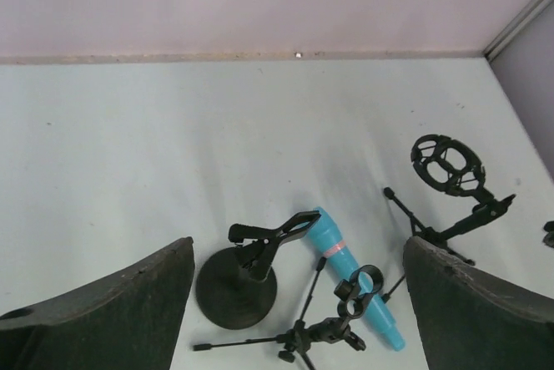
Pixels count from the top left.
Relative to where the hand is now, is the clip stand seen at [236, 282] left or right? left
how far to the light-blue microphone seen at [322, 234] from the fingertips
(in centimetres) 37.5 centimetres
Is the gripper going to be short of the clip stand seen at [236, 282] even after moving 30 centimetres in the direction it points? no
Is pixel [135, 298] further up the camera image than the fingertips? no
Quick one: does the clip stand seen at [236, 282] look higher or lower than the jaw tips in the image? lower
